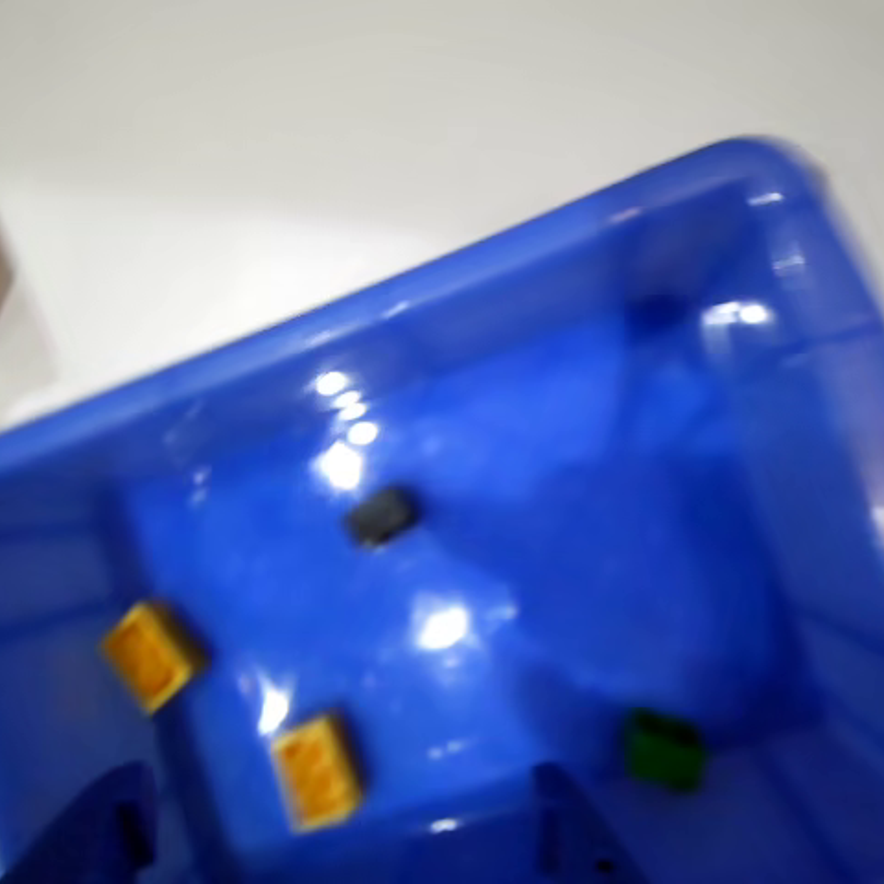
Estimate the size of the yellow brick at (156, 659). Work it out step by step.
Actual span ≈ 2.6 cm
Edge pixels: (124, 618), (179, 689)
Span in pixels = √((179 - 124)² + (689 - 618)²) = 90 px
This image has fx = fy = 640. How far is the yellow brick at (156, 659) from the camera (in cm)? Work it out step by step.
Depth = focal length · actual span / span in pixels = 640 · 2.6 / 90 = 18.5 cm
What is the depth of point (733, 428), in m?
0.172
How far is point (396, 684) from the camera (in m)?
0.188
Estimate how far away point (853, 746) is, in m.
0.150
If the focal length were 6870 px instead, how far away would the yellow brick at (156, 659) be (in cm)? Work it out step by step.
Depth = focal length · actual span / span in pixels = 6870 · 2.6 / 90 = 198.5 cm
